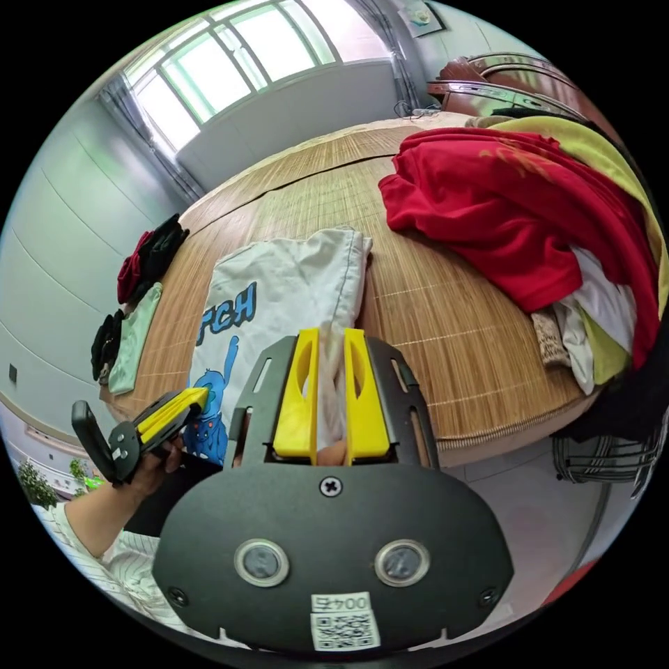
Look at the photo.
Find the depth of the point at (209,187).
Roughly 80 inches.
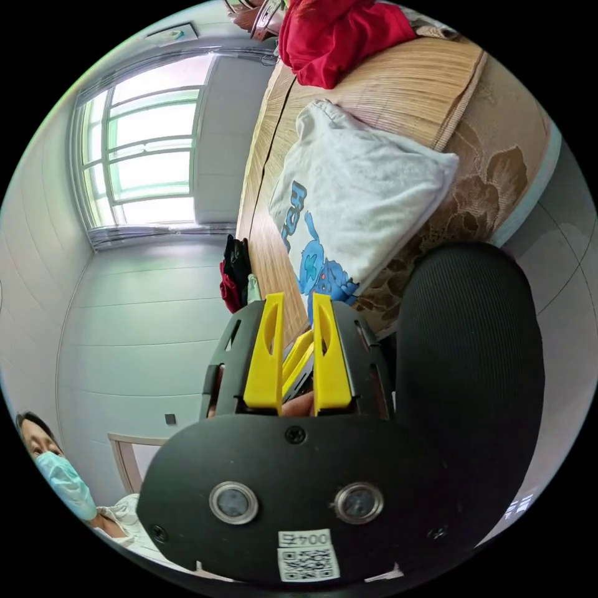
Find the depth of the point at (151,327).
Roughly 84 inches.
